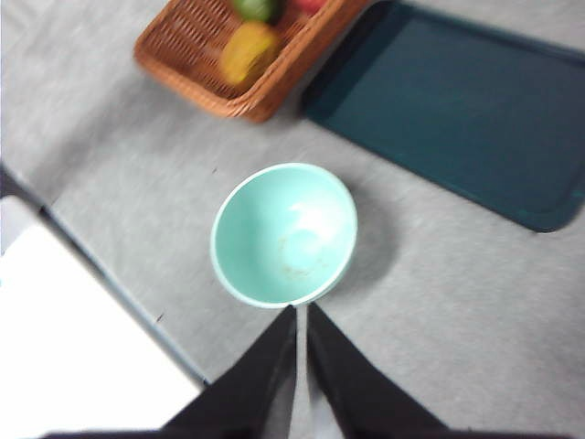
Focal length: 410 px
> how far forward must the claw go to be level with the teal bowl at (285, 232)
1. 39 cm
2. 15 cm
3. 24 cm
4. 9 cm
3
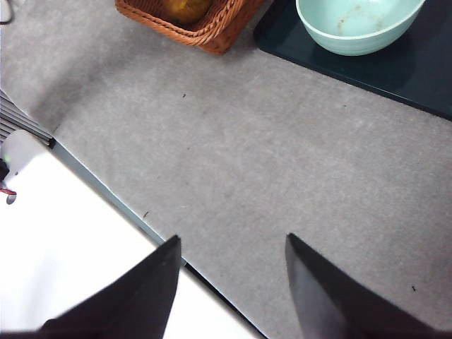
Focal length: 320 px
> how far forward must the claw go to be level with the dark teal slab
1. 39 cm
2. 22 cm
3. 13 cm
2
